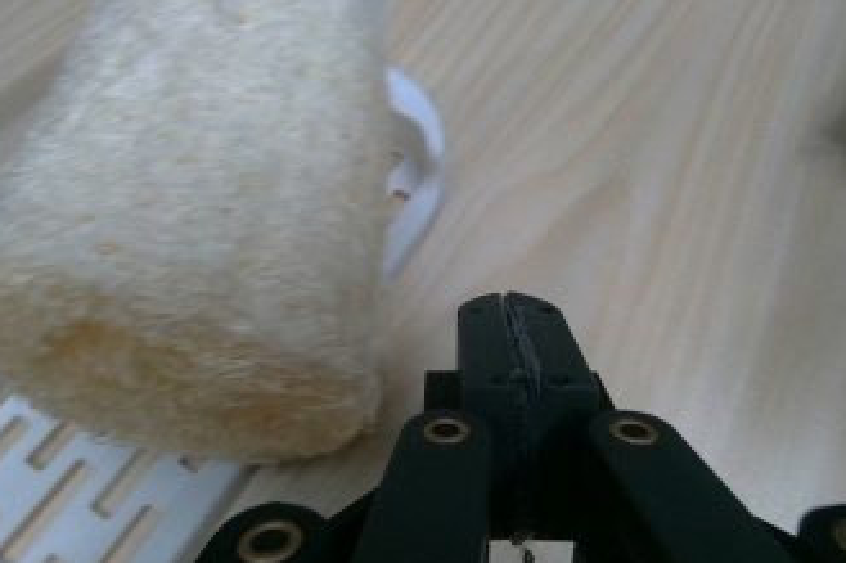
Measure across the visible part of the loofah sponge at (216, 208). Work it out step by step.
Real size ~ 8.1 cm
Opposite edges: (20, 152), (400, 261)
Size in the image = sqrt((400 - 20)**2 + (261 - 152)**2) = 395 px
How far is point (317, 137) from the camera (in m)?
0.09
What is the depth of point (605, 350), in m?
0.14
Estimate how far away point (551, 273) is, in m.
0.15
